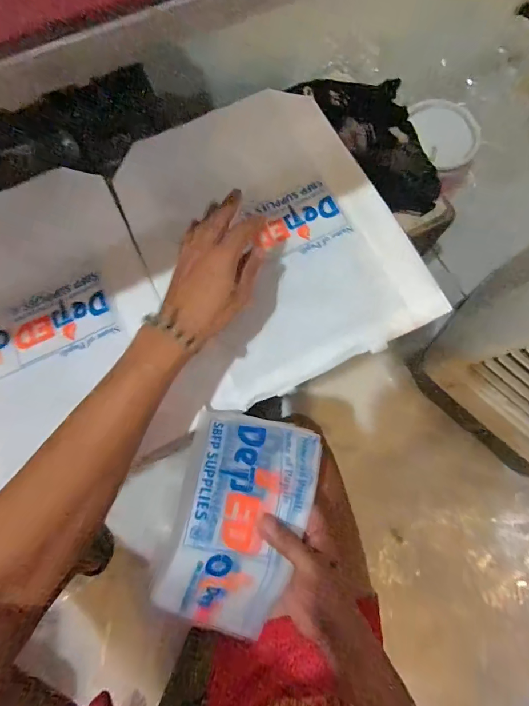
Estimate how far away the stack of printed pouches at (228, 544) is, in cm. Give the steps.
Opposite edges: (266, 419), (204, 629)
True span ≈ 22.3 cm
Span in pixels = √((266 − 204)² + (629 − 419)²) = 219 px
Focal length ≈ 380 px
Distance from the camera = focal length × true span / span in pixels = 380 × 22.3 / 219 = 38.7 cm
